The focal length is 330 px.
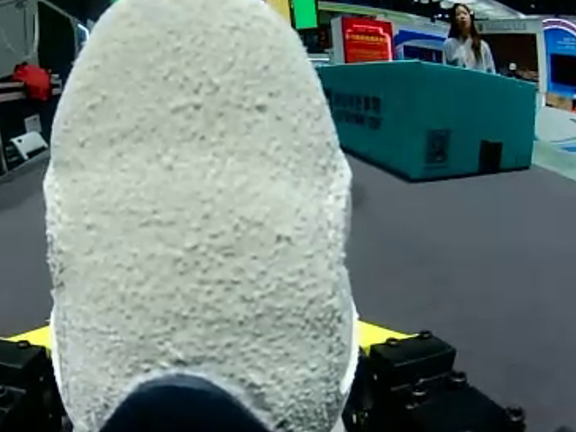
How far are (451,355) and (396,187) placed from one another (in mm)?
307

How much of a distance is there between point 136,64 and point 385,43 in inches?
298.27

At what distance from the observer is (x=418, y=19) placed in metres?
6.444

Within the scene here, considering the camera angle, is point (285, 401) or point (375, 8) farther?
point (375, 8)

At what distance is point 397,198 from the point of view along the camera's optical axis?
1.086 feet

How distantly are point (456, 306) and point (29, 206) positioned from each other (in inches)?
16.65

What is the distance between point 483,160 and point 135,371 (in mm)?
488

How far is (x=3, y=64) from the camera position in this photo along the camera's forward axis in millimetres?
3058

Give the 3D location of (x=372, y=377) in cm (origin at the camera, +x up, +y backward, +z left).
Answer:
(-4.2, -7.9, -2.4)

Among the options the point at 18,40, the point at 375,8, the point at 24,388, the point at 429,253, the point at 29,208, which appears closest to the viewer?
the point at 24,388

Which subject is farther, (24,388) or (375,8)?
(375,8)

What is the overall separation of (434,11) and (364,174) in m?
8.234

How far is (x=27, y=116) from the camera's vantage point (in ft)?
5.547

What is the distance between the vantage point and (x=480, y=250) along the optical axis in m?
0.226

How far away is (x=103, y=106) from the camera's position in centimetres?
5.4

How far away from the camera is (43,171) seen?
0.474m

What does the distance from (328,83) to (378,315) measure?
47.8cm

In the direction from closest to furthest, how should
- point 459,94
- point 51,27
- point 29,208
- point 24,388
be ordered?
point 24,388 → point 29,208 → point 459,94 → point 51,27

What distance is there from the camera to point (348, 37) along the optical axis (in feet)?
20.325

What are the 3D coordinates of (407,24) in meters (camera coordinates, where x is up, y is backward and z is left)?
(4.218, -6.477, -2.992)

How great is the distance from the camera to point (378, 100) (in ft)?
1.389

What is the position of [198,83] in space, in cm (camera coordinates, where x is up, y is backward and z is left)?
(2.5, -5.7, 1.6)

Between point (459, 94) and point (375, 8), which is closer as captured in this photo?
point (459, 94)
